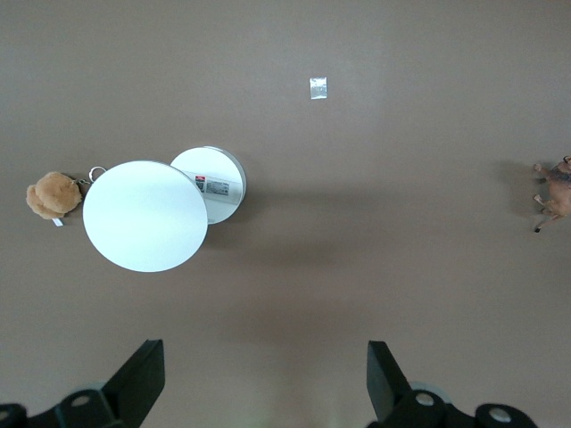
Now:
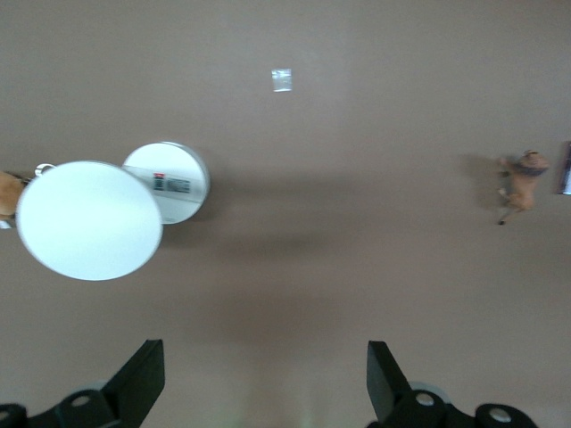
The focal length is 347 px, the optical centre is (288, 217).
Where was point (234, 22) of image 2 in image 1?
[274, 34]
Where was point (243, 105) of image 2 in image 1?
[280, 112]
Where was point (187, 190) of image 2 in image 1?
[226, 192]
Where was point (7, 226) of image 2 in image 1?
[61, 224]
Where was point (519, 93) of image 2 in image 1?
[557, 99]
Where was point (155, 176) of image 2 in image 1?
[197, 178]
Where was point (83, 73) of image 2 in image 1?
[134, 83]
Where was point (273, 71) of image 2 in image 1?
[310, 80]
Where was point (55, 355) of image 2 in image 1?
[97, 347]
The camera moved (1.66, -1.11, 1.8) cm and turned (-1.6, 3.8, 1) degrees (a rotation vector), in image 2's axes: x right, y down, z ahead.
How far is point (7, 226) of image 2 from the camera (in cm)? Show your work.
In image 1: (61, 224)
Lens distortion: small
Without the rotation = (61, 224) rotated by (1.6, -3.8, -1) degrees = (27, 219)
Disparity in x = 27 - 7 = 20 px
Pixels from centre = 27 - 288 = -261 px
Depth = (focal length · move right - pixels from centre · move ahead) / disparity = (347 · 1.66 - (-261) · 1.8) / 20 = (576.02 - (-469.8)) / 20 = 1045.82 / 20 = 52.3 cm
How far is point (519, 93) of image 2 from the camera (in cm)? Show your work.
In image 1: (557, 99)
Lens distortion: small
Without the rotation = (557, 99) rotated by (1.6, -3.8, -1) degrees = (522, 90)
Disparity in x = 522 - 519 = 3 px, too small to triangulate
Estimated depth ≈ 50.9 cm
